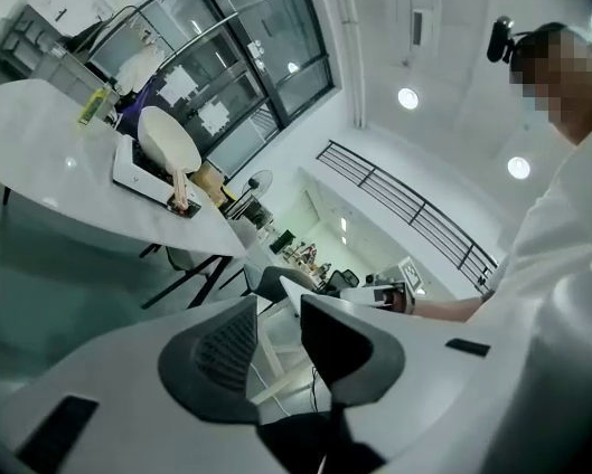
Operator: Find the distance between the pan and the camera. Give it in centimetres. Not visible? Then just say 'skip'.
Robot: 45 cm
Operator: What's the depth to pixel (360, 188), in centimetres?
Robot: 387 cm
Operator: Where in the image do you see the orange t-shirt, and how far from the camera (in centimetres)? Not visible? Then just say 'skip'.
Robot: skip
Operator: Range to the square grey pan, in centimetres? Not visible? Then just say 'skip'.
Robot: skip
